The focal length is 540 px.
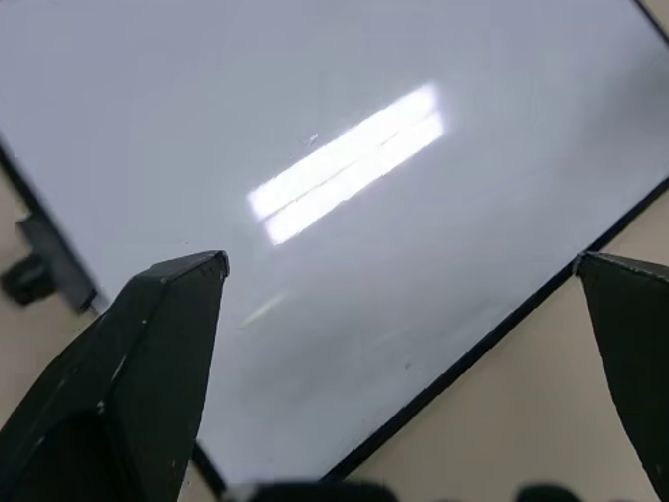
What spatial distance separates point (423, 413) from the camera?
0.629ft

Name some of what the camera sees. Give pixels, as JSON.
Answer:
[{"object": "board", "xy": [335, 99]}]

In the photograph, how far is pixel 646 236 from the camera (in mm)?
228

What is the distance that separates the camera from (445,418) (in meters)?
0.188

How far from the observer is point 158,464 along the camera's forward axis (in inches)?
2.84

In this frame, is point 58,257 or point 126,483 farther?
point 58,257

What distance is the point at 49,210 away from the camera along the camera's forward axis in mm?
177

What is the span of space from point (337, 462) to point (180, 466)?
116mm

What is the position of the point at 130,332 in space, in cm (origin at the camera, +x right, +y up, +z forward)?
(-2.5, -1.0, 6.8)

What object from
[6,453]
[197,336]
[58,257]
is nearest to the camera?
[6,453]

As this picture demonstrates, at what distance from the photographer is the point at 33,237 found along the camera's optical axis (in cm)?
17.5

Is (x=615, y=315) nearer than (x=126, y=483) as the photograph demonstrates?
No

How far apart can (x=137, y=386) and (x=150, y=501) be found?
0.61 inches

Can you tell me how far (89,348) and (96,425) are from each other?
0.011m

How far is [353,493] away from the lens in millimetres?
56

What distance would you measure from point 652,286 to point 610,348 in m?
0.018

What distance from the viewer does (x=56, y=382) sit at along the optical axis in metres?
0.064

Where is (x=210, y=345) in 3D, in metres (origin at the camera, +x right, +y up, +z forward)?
(-0.022, -0.017, 0.097)
